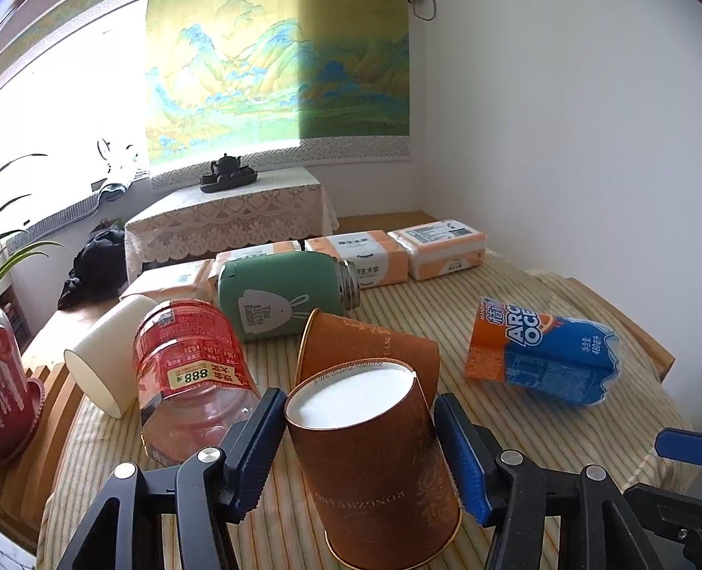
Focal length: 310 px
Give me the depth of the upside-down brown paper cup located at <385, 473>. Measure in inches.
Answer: 3.5 inches
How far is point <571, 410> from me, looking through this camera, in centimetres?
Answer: 18.4 centimetres
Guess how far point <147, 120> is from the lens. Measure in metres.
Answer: 1.210 metres
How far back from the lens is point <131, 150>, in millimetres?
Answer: 1317 millimetres
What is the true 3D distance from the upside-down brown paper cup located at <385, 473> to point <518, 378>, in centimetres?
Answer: 15.3 centimetres
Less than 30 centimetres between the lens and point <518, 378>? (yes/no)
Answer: yes
